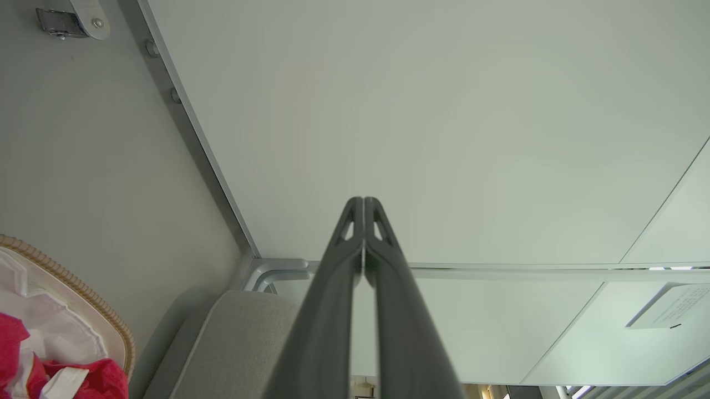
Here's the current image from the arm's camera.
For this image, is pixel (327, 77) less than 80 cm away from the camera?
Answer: Yes.
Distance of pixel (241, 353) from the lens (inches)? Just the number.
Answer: 21.1
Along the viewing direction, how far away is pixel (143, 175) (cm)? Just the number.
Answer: 54.5
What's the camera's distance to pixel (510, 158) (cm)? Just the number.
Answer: 57.1
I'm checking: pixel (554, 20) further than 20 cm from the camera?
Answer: Yes.
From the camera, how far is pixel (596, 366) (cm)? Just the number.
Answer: 103.9
